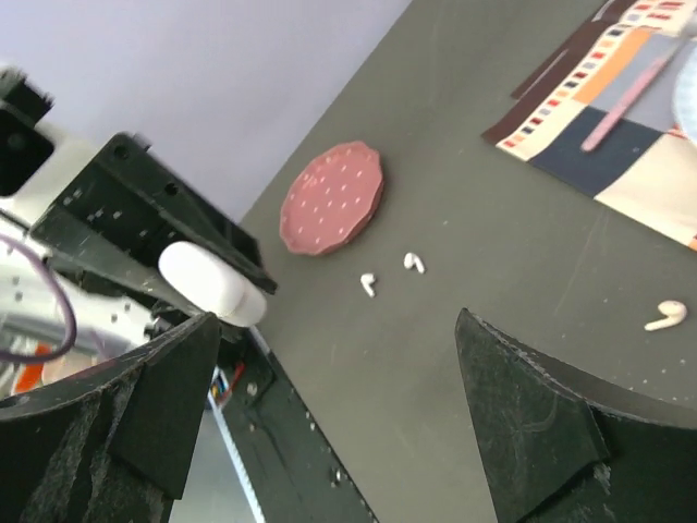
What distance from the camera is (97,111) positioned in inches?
26.40

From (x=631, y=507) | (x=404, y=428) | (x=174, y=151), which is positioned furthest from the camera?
(x=174, y=151)

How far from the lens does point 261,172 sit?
0.857 meters

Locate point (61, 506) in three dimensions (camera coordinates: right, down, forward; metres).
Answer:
(-0.045, 0.038, 0.067)

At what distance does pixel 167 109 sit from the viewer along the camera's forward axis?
0.719m

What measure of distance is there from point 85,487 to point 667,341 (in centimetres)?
40.1

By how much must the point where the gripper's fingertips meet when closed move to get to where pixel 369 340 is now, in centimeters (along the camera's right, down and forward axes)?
(3.0, 7.1, 36.8)

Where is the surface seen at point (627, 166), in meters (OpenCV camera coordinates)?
(0.275, -0.097, 0.415)

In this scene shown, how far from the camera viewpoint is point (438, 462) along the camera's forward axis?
1.330ft

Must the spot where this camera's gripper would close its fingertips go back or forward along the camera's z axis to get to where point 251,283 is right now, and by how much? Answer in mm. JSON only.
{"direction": "forward", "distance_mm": 56}

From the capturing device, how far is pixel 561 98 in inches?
19.55

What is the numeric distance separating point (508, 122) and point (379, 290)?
264 millimetres

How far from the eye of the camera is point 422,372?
0.457m

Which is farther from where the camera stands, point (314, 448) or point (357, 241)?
point (357, 241)

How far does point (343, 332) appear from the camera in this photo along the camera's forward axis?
0.548m

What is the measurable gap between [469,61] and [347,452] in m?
0.560

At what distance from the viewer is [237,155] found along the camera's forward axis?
817 millimetres

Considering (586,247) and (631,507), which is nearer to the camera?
(631,507)

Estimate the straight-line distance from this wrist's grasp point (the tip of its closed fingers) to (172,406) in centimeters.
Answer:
6.0

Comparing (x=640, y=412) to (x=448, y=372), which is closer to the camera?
(x=640, y=412)

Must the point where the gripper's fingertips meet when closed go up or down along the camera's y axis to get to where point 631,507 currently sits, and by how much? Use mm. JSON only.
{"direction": "down", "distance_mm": 16}

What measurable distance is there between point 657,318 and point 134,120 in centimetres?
76.1

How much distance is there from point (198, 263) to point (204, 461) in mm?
505

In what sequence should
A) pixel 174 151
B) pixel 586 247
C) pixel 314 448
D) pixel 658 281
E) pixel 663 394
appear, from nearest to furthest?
pixel 663 394
pixel 658 281
pixel 586 247
pixel 314 448
pixel 174 151

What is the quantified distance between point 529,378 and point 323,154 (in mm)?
653

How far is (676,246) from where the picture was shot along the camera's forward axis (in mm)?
361

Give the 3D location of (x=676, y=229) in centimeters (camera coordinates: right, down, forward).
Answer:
(28.1, -3.0, 36.0)
